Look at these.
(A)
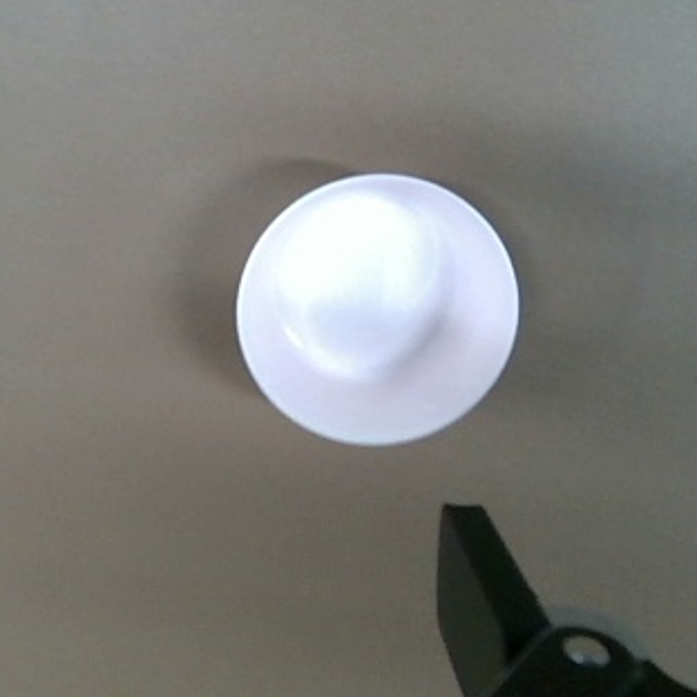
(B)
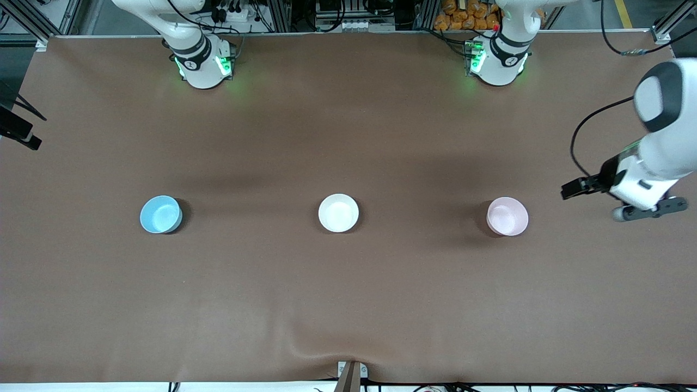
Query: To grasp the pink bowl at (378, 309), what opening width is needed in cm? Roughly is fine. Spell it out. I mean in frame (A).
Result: twelve centimetres
